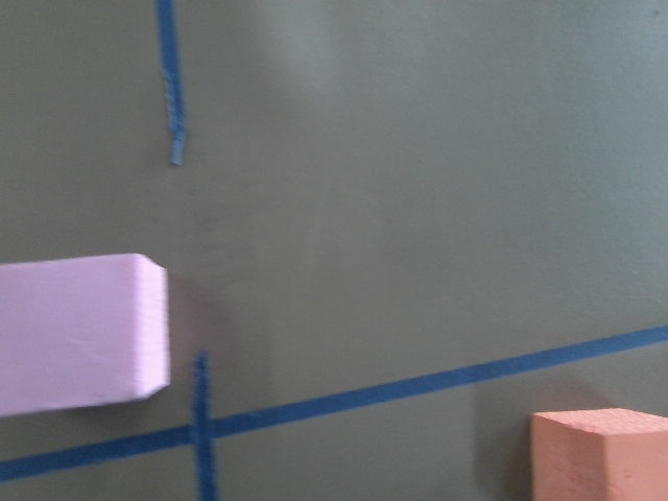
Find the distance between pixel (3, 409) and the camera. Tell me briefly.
179 mm from the camera.
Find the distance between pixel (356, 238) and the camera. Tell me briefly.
274 mm from the camera.
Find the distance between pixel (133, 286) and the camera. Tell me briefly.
193 mm from the camera.
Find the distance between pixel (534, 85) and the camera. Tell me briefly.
311 mm from the camera.
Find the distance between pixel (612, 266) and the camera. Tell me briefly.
300 mm from the camera.
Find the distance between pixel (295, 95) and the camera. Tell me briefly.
281 mm from the camera.
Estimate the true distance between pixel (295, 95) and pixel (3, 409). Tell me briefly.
Best guess: 207 mm.
